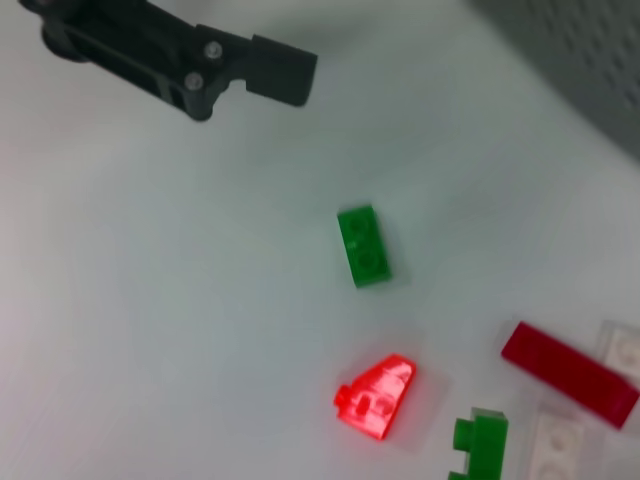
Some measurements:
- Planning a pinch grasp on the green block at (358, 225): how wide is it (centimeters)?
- 1.6 cm
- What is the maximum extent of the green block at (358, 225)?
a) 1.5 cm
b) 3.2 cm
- b) 3.2 cm
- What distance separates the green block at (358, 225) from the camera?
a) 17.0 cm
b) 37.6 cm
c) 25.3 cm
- c) 25.3 cm
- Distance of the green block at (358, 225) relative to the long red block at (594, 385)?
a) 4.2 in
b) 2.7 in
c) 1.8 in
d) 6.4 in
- a) 4.2 in
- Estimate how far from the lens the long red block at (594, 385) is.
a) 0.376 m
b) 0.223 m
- b) 0.223 m
